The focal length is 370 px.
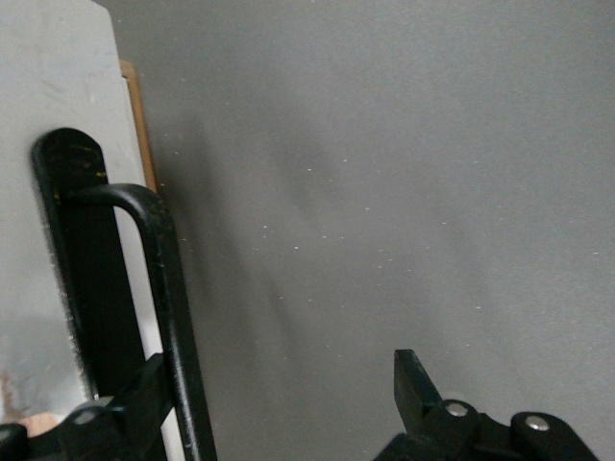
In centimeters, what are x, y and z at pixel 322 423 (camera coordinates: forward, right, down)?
(31.4, 1.0, 16.0)

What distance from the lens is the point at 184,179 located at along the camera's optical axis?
0.965 feet

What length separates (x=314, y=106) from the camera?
0.26 metres

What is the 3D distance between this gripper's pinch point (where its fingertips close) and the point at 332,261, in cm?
12.8

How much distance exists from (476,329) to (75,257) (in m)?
0.25

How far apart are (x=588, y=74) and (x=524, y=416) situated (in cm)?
22.2

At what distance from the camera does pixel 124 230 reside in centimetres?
16.6

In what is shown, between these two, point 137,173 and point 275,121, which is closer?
point 137,173

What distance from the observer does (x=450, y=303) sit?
27.1 centimetres

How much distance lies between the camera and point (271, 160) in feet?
0.91

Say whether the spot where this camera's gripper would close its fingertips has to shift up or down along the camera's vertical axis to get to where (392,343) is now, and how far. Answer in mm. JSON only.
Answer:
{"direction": "down", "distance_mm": 21}

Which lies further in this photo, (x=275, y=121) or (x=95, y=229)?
(x=275, y=121)

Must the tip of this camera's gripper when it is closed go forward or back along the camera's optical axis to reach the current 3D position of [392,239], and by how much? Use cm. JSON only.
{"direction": "forward", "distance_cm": 10.5}

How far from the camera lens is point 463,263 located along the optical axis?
26.3 centimetres

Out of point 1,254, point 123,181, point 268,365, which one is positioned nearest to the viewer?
point 1,254

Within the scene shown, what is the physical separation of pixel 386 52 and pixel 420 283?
0.16 m

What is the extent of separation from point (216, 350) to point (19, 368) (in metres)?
0.20

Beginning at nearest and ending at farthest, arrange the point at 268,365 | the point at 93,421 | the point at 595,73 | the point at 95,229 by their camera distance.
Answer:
1. the point at 93,421
2. the point at 95,229
3. the point at 595,73
4. the point at 268,365

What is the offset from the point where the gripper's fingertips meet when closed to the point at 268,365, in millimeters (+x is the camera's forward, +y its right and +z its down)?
(149, -25, 48)

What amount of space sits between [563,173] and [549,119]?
3.6cm

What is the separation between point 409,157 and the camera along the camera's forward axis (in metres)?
0.26

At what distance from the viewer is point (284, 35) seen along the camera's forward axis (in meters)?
0.26

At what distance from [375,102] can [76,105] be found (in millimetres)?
177

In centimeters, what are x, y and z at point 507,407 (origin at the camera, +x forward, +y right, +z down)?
(27.7, 14.8, 13.0)

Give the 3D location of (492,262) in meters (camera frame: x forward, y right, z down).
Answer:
(0.259, 0.127, 0.020)

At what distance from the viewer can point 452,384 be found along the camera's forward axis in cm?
28.2

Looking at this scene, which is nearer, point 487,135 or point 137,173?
point 137,173
